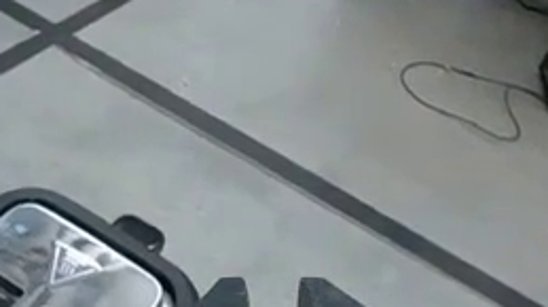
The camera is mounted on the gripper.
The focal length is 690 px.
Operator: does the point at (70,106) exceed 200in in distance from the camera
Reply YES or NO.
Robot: NO
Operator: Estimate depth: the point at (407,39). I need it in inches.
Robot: Estimated at 104.3in.
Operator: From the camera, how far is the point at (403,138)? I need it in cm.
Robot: It's about 221.5cm away.
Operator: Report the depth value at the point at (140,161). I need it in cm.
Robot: 188.6cm or so.
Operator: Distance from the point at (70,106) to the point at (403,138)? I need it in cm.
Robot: My estimate is 102.3cm.
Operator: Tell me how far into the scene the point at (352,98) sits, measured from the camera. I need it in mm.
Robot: 2307mm or so.
